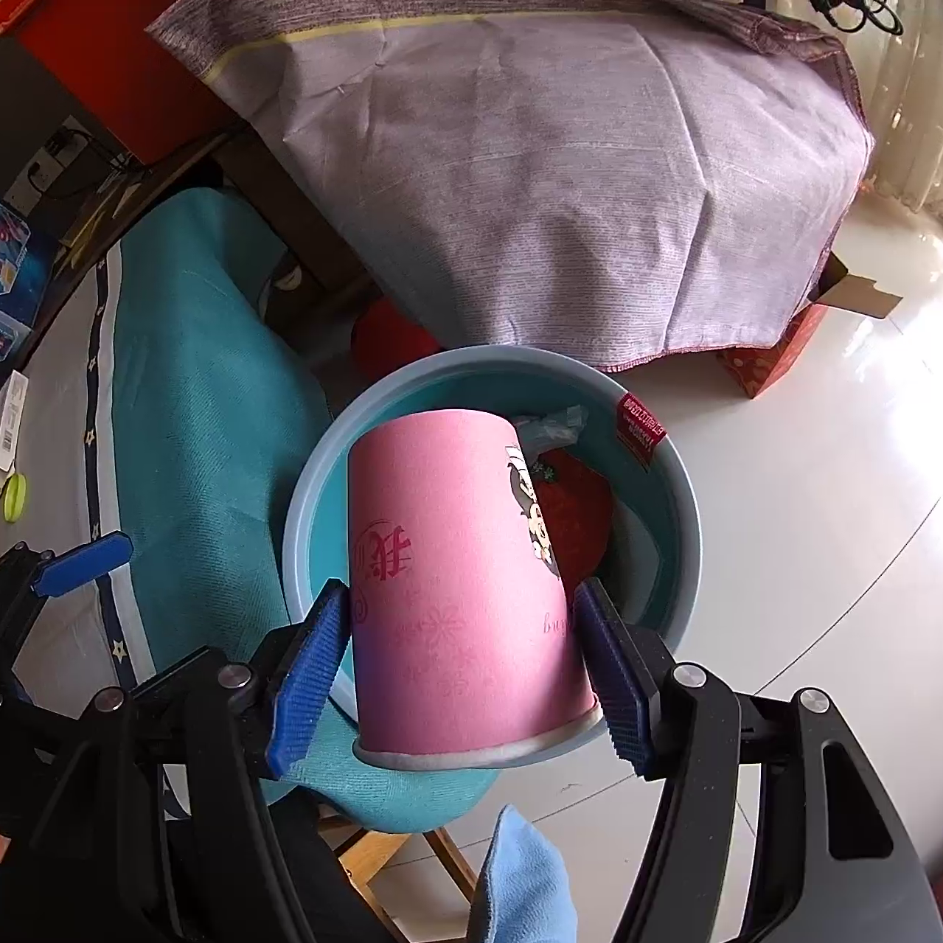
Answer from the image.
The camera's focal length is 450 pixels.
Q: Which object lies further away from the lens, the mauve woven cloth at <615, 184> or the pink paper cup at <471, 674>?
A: The mauve woven cloth, it's more distant.
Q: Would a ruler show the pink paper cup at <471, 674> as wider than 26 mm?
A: yes
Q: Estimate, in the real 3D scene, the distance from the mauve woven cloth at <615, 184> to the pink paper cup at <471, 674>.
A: It comes to 26.8 cm.
